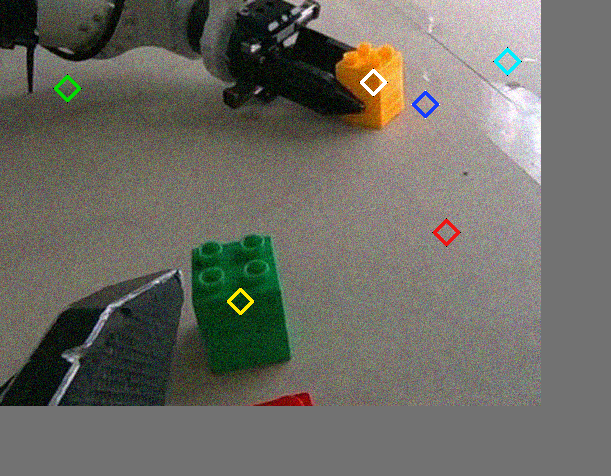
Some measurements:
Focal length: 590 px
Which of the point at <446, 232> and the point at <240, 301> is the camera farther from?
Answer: the point at <446, 232>
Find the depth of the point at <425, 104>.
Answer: 37.1 cm
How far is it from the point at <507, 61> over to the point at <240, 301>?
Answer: 30.9 cm
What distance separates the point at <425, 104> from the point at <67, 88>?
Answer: 26.7 cm
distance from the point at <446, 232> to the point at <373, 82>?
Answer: 11.9 cm
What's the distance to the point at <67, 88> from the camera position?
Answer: 46.0 cm
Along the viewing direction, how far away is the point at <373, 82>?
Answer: 34.6 cm
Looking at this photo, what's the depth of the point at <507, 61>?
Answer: 41.2 cm
